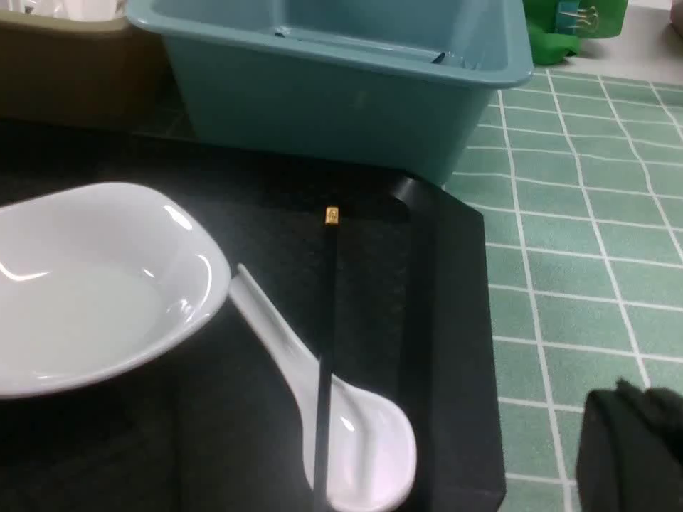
**Question:** Which lies at the greater depth: pixel 397,236 or pixel 561,412?
Options: pixel 397,236 | pixel 561,412
**Answer:** pixel 397,236

**Question:** What's the camera's distance to pixel 379,189?
Options: 199 mm | 47 mm | 409 mm | 97 mm
**Answer:** 409 mm

**Question:** Depth estimate for pixel 382,224, please.
Options: 190 mm | 386 mm
**Answer:** 386 mm

